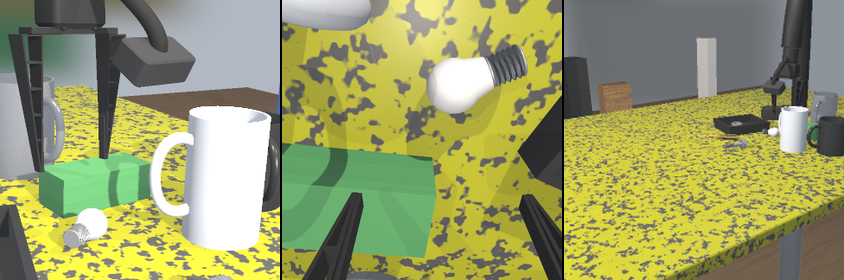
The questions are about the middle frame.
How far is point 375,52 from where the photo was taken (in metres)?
0.143

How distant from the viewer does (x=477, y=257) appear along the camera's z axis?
223mm

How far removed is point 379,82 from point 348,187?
0.061 metres

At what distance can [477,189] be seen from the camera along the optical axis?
0.189 meters

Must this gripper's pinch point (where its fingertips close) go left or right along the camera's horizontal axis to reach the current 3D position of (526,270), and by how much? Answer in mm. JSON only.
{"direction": "right", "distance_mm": 81}

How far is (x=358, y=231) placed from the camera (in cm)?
15.2

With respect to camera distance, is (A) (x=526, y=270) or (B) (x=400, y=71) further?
(A) (x=526, y=270)

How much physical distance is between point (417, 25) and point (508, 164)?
0.105 meters

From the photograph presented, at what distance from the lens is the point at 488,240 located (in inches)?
8.41

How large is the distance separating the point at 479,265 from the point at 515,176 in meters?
0.093

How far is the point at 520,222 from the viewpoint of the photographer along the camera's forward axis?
205 millimetres

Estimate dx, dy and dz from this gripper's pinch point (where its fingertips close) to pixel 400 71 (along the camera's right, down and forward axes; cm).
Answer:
(-2.0, -6.4, 3.1)

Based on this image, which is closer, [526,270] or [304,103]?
[304,103]

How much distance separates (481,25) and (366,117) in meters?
0.082

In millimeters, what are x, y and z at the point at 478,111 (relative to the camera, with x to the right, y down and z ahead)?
(34, -17, 161)

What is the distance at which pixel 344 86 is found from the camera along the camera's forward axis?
152 millimetres

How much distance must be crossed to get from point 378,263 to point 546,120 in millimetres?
171

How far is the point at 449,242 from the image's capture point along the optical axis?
0.213 metres

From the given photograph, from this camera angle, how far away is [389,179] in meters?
0.148

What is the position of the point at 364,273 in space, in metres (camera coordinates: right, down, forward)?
(-0.049, 0.113, 0.226)

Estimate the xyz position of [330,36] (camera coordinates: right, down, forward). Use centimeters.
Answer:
(-4.8, -5.4, 13.9)

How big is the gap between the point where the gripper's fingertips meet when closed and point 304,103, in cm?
9.9

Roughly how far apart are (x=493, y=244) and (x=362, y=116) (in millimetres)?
146
